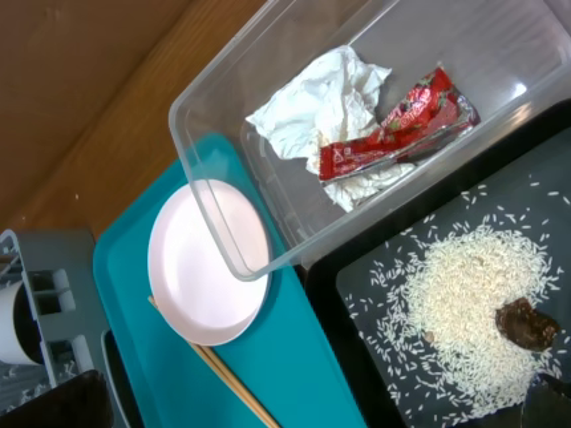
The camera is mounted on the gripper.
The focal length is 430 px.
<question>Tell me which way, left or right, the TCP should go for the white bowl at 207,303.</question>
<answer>To line up with the white bowl at 207,303, the gripper must shift left.</answer>
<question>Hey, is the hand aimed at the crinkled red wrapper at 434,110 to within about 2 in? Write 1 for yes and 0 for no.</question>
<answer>0</answer>
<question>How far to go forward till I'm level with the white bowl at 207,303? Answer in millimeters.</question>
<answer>The axial distance from the jaws to the white bowl at 207,303 is 355 mm.</answer>
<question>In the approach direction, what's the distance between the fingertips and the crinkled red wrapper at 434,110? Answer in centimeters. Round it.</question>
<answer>The fingertips would draw even with the crinkled red wrapper at 434,110 after a forward move of 29 cm.</answer>
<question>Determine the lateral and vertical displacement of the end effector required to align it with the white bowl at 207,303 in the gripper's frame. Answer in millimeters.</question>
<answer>To center the white bowl at 207,303 on the tool axis, the gripper moves 128 mm left and 209 mm down.</answer>
